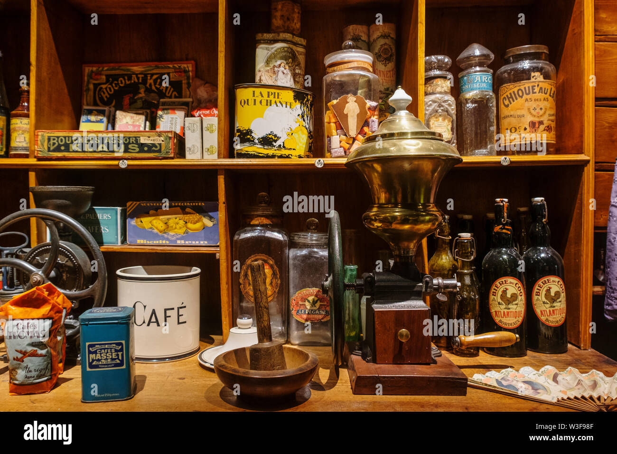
The physical width of the glass apothecary jar at pixel (274, 260) comes out to 10.9 cm.
The physical width of the glass jar with wrapped candy at pixel (350, 100) comes out to 10.4 cm.
The physical width of the beer bottle with rooster label at pixel (504, 285) comes out to 7.7 cm.
Out of the beer bottle with rooster label at pixel (504, 285) and the glass jar with wrapped candy at pixel (350, 100), the one that is bigger in person is the beer bottle with rooster label.
The estimate for the length of the glass apothecary jar at pixel (274, 260) is 28.8 cm.
End to end, the wooden pestle at pixel (266, 344) spans about 16.9 cm.
Of the wooden pestle at pixel (266, 344) and the glass apothecary jar at pixel (274, 260), the more distant from the viewpoint is the glass apothecary jar.
